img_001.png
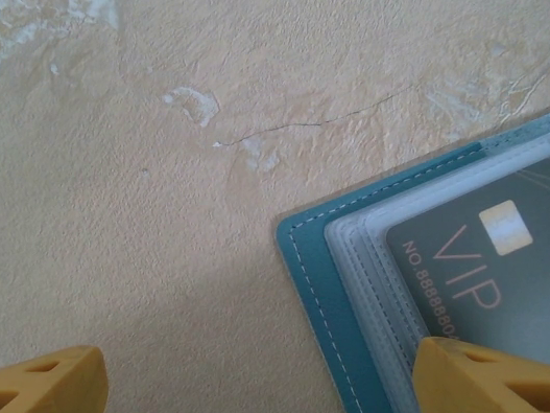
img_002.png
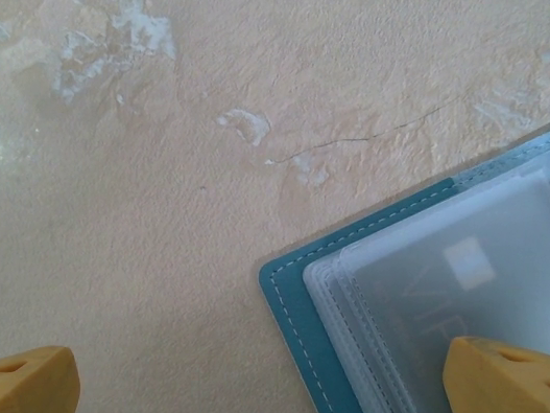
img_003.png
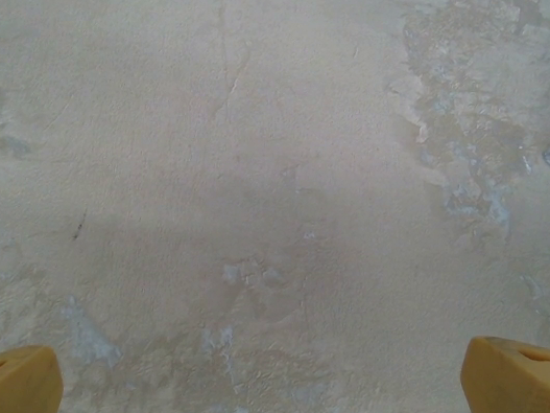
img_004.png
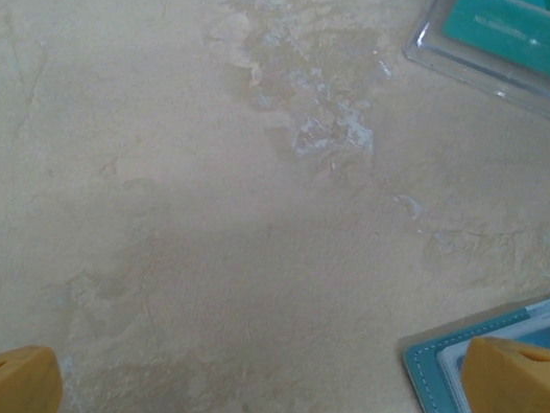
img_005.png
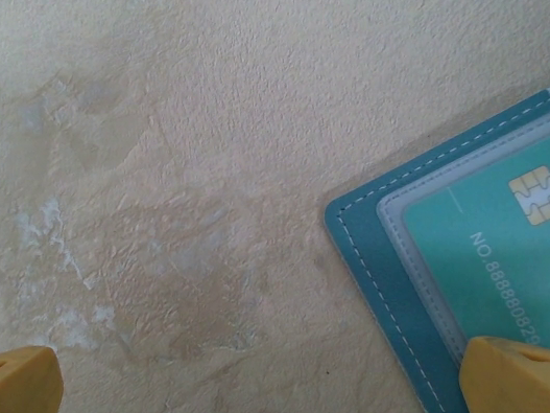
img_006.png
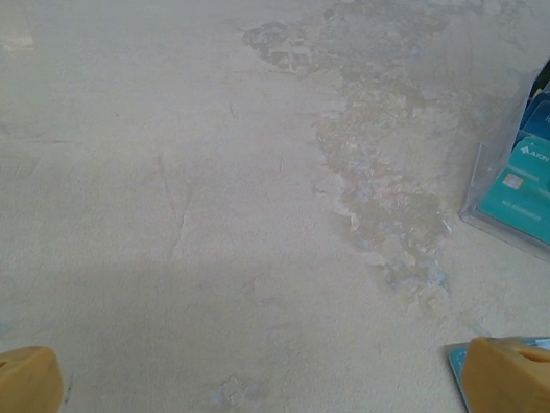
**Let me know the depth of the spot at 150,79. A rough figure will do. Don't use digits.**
three hundred thirty-one millimetres

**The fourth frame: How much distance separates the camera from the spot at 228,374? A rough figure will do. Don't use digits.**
one hundred sixty-five millimetres

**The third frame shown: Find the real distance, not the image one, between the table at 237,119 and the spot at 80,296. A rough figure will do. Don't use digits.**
one hundred nineteen millimetres

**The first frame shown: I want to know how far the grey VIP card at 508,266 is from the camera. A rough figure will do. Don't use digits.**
ninety-four millimetres

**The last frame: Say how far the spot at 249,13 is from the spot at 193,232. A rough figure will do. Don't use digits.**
two hundred sixty-six millimetres

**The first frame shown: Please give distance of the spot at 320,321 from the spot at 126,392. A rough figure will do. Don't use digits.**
fifty-four millimetres

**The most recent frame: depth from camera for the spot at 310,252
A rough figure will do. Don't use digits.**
two hundred sixty-three millimetres

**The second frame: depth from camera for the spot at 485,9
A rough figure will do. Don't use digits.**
one hundred fifteen millimetres

